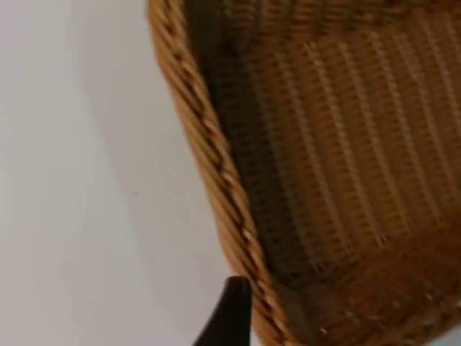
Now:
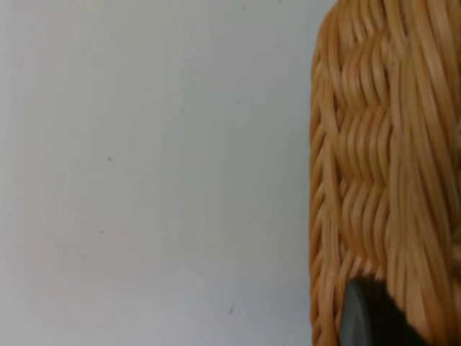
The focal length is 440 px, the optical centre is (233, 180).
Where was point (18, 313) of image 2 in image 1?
[85, 328]
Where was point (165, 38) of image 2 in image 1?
[143, 75]
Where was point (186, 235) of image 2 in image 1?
[210, 232]
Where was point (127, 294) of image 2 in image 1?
[172, 294]
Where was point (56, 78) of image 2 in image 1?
[65, 133]
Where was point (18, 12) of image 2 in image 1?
[23, 92]
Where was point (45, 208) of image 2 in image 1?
[84, 237]
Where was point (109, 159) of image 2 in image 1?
[125, 185]
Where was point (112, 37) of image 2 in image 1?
[101, 88]
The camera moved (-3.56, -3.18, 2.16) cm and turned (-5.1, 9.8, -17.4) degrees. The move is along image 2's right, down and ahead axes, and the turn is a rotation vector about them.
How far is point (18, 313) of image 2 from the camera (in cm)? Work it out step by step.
Same point in image 1: (85, 328)
Lens distortion: small
With the camera's turn undone = (85, 328) rotated by (5.1, -9.8, 17.4) degrees = (-35, 231)
Parallax in y = 231 - 313 = -82 px
Pixels from centre = 231 - 180 = 51 px
Depth = (focal length · move down - pixels from centre · move ahead) / parallax = (440 · (-3.18) - 51 · 2.16) / (-82) = (-1399.2 - 110.16) / (-82) = -1509.36 / (-82) = 18.4 cm
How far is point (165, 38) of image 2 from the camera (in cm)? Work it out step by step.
Same point in image 1: (143, 75)
Lens distortion: small
With the camera's turn undone = (143, 75) rotated by (5.1, -9.8, 17.4) degrees = (104, -9)
Parallax in x = 104 - 165 = -61 px
Pixels from centre = 104 - 233 = -129 px
Depth = (focal length · move right - pixels from centre · move ahead) / parallax = (440 · (-3.56) - (-129) · 2.16) / (-61) = (-1566.4 - (-278.64)) / (-61) = -1287.76 / (-61) = 21.1 cm
